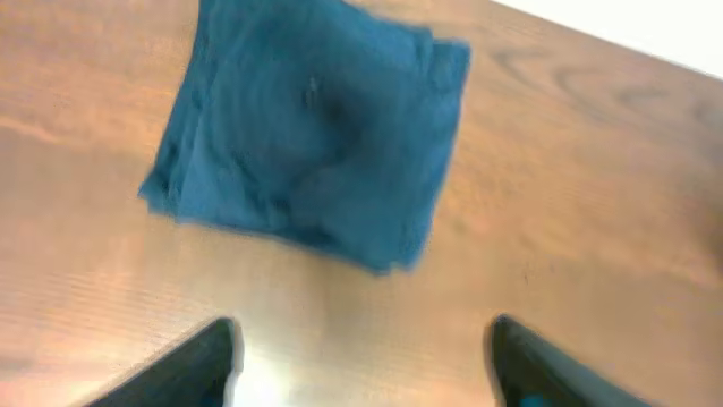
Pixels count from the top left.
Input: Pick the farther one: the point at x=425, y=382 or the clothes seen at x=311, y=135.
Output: Of the point at x=425, y=382 and the clothes seen at x=311, y=135, the camera is farther from the point at x=425, y=382.
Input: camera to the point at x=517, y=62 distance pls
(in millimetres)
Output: Along the camera's viewing axis, the point at x=517, y=62 is 499 mm out.
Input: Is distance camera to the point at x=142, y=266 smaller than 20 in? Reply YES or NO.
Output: YES.
